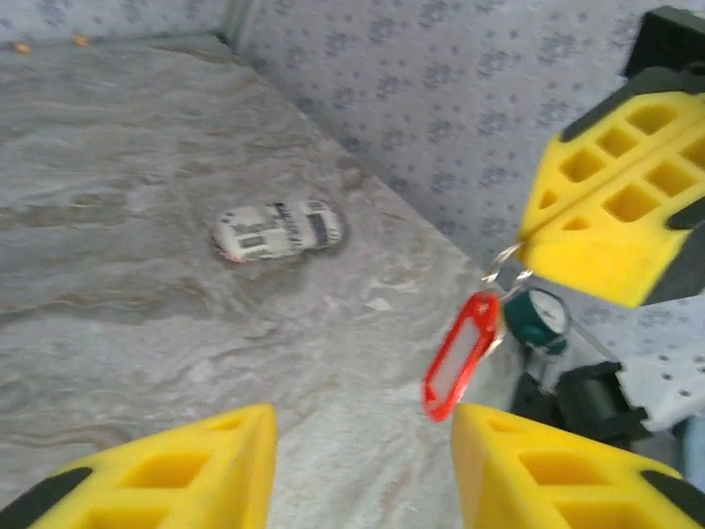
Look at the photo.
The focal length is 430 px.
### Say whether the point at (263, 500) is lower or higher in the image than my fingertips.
lower

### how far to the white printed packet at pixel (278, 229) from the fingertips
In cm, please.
~40.2 cm

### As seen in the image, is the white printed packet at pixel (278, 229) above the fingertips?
yes

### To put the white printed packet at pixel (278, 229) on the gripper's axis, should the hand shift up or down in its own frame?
down

